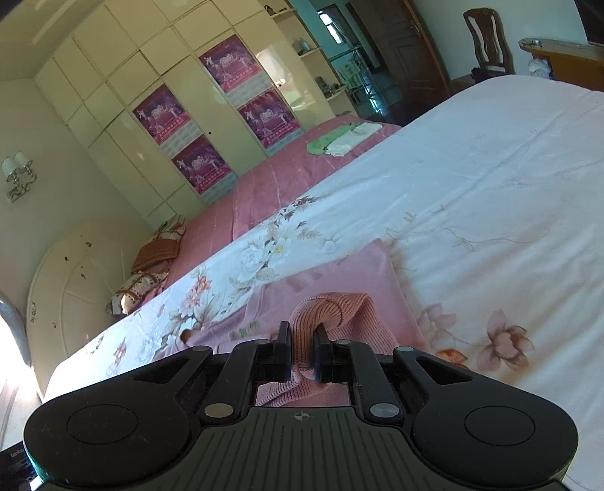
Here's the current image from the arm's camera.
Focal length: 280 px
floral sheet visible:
Y
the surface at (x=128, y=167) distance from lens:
2.21 m
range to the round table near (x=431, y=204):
Not in this picture
